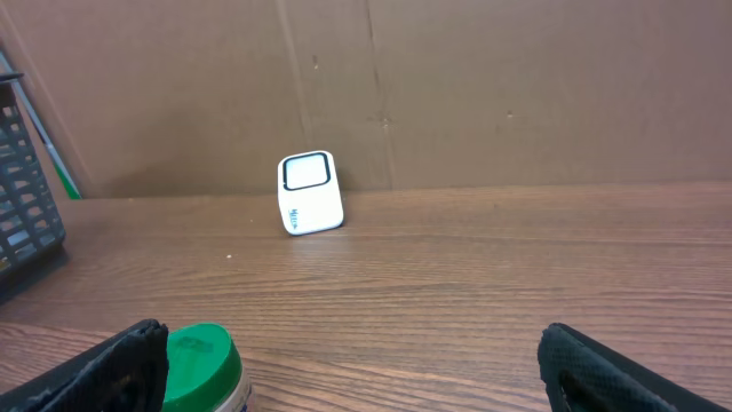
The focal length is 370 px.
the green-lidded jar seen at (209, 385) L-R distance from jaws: left by 93 mm
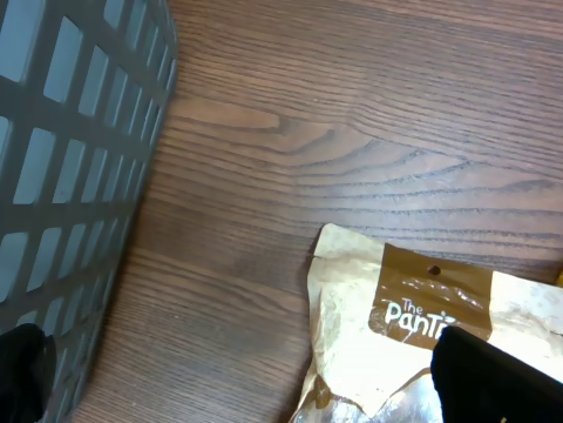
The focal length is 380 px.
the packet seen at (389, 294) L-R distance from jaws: right by 101 mm
